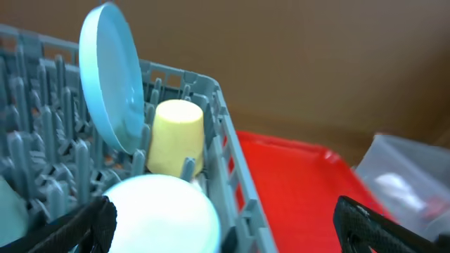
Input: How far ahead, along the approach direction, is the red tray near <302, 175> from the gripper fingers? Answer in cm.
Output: Still 29 centimeters.
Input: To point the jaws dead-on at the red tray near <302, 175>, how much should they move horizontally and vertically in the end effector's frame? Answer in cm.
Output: Go 15 centimeters to the right and 21 centimeters down.
